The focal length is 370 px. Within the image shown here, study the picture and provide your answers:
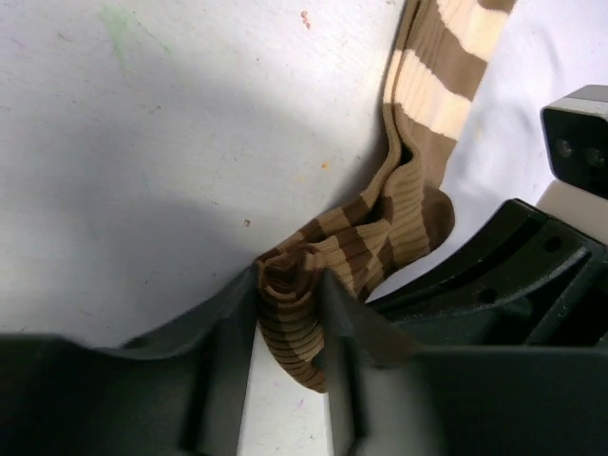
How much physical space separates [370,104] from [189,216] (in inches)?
3.79

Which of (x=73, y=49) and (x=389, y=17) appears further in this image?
(x=389, y=17)

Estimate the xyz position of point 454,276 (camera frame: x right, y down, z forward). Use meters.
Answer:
(0.071, 0.022, 0.174)

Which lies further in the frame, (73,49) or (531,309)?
(531,309)

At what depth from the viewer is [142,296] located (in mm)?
123

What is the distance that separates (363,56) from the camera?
0.155 metres

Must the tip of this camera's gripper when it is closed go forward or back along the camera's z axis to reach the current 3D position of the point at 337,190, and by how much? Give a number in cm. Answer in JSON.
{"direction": "forward", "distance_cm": 2.2}

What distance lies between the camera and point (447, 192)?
0.247 metres

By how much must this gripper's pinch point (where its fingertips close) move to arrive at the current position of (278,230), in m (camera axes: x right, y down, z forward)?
(-0.004, -0.018, 0.006)

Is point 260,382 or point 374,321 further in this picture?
point 260,382

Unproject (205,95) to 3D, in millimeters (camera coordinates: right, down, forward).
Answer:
(-30, -42, 115)

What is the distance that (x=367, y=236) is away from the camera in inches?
6.42

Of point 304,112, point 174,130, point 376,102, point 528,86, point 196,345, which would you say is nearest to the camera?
point 196,345

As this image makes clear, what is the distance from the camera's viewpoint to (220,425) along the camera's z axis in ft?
0.266

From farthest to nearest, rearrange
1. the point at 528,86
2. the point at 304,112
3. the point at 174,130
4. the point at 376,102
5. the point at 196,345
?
the point at 528,86
the point at 376,102
the point at 304,112
the point at 174,130
the point at 196,345

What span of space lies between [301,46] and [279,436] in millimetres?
197

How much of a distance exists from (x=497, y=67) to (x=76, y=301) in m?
0.262

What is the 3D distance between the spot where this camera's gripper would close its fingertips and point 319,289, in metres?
0.022

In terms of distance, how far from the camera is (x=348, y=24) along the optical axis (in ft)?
0.471

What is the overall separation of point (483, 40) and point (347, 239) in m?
0.138

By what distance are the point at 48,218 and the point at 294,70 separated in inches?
3.64

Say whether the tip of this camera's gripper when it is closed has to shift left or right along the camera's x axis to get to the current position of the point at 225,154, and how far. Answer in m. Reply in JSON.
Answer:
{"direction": "left", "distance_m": 0.020}

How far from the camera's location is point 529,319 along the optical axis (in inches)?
6.15

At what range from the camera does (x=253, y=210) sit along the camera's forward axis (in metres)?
0.143

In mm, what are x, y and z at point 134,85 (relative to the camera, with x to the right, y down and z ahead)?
(-46, -40, 101)

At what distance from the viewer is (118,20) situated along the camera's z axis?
0.093 m
